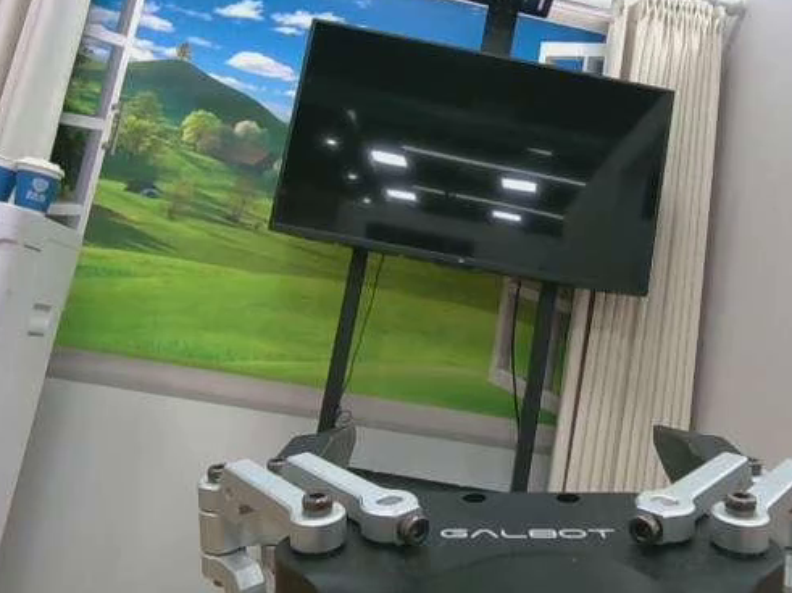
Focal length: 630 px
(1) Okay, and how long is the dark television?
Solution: 0.96 m
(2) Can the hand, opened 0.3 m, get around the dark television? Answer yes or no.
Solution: no
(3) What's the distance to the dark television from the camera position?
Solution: 1.60 m
